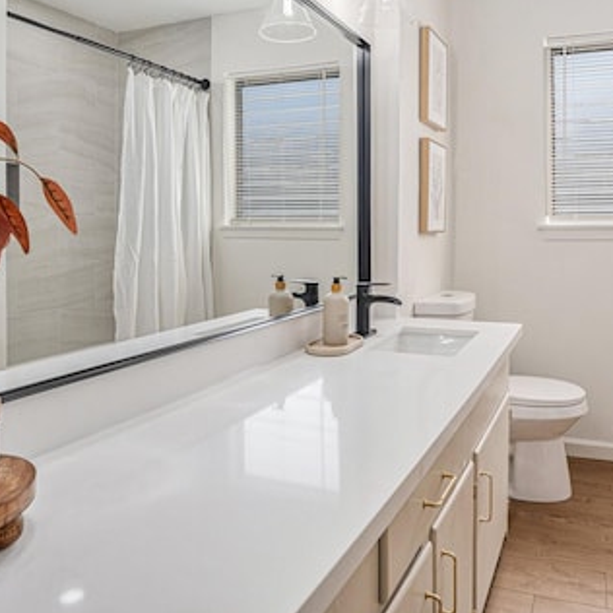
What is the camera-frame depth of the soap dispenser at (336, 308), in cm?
181.2
